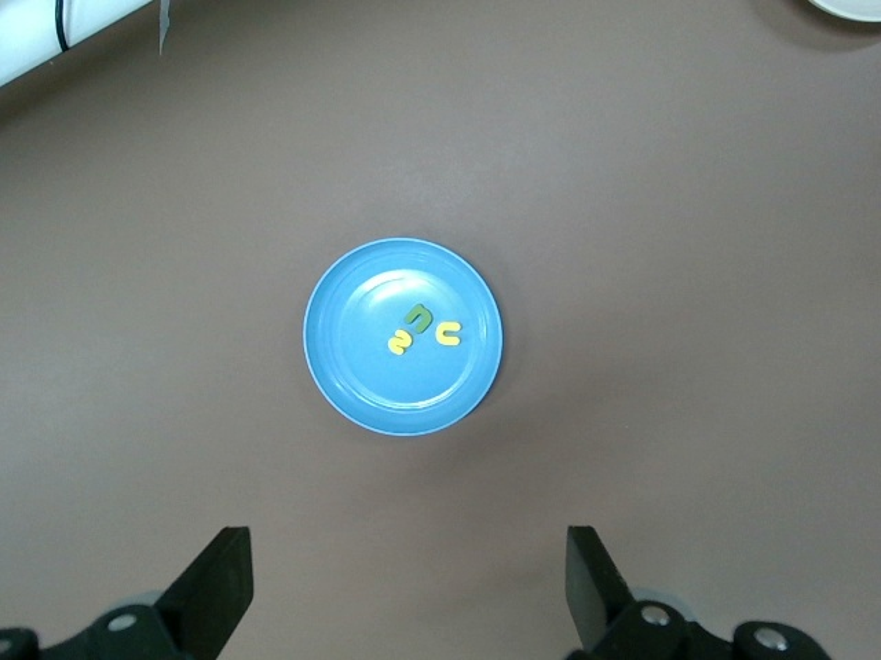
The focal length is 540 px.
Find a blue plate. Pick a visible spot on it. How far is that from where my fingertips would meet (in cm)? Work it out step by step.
Where the fingertips would meet: pixel (411, 537), depth ≈ 16.4 cm
Blue plate: pixel (402, 329), depth ≈ 53.8 cm
Forward = object depth - fingertip depth = 53.8 - 16.4 = 37.4 cm
Right of the fingertips ≈ -3.2 cm
Down from the fingertips ≈ -6.9 cm
Total distance = √(forward² + right² + down²) = √(37.4² + (-3.2)² + (-6.9)²) = 38.2 cm
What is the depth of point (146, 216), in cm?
54.9
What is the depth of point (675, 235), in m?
0.51
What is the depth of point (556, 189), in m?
0.52
